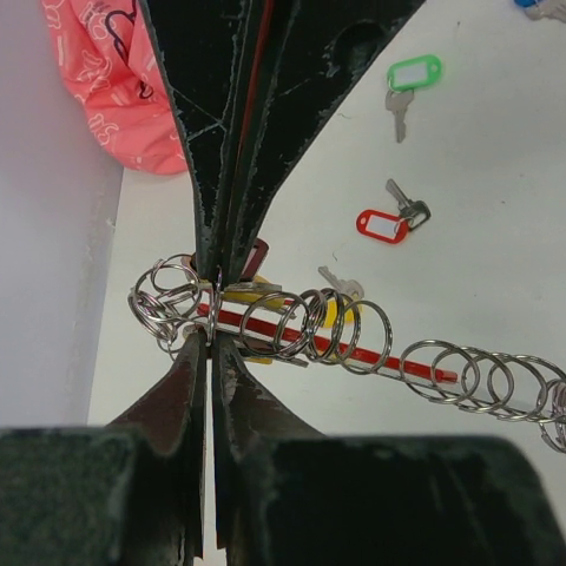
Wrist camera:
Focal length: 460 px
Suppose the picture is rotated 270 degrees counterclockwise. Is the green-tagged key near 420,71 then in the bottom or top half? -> bottom
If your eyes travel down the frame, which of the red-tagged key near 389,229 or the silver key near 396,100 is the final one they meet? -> the red-tagged key
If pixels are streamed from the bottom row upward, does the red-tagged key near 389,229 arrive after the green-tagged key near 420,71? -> no
